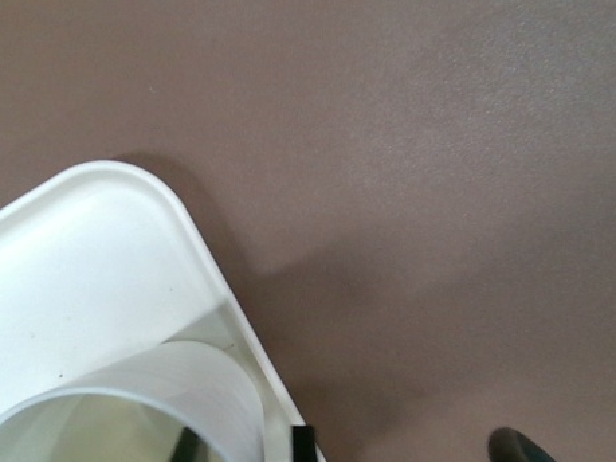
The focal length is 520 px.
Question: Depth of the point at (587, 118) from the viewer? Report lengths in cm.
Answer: roughly 19.0 cm

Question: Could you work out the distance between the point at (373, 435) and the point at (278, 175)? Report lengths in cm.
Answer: roughly 10.7 cm

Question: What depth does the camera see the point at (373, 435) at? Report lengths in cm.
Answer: roughly 19.8 cm

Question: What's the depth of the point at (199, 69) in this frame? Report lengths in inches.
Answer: roughly 7.6 in

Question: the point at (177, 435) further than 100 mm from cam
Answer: yes

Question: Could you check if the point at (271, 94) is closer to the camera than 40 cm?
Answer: yes

